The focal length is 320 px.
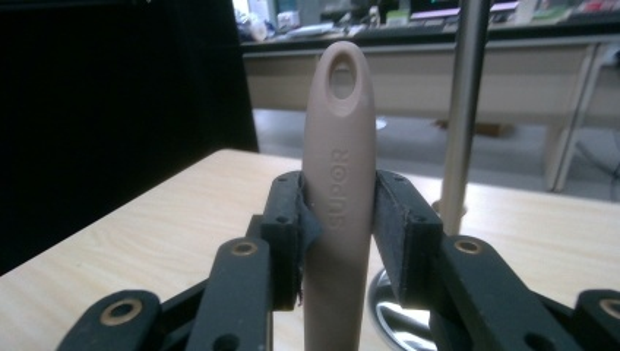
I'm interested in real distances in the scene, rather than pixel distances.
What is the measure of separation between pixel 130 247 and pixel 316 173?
48.2 centimetres

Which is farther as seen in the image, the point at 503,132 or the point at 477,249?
the point at 503,132

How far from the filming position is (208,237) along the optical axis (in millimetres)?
478

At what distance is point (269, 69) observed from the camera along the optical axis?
6.305ft

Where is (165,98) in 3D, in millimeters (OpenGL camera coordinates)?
(-670, 365, -1483)

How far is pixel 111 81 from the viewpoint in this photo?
4.184 feet

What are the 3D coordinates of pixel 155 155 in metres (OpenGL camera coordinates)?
(-0.720, 0.097, -1.489)

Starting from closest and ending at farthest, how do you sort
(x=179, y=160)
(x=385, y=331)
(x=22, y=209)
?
(x=385, y=331)
(x=22, y=209)
(x=179, y=160)

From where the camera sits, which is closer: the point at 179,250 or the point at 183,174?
the point at 179,250

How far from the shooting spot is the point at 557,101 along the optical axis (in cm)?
128.4

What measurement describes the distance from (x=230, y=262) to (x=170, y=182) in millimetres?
642

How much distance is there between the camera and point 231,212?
0.53 meters

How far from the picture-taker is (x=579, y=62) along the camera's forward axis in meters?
1.19

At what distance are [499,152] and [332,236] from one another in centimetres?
209.8

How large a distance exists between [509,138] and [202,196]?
206.5cm

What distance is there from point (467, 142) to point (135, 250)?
466 millimetres

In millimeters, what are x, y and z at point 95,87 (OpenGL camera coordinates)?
(-831, 349, -1228)

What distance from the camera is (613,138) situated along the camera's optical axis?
156.3cm

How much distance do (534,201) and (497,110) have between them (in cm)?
113.6

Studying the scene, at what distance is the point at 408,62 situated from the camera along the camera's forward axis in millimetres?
1504

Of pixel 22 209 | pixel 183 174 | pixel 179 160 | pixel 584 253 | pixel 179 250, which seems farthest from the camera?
pixel 179 160

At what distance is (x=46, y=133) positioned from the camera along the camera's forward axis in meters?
1.11

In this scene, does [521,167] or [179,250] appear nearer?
[179,250]
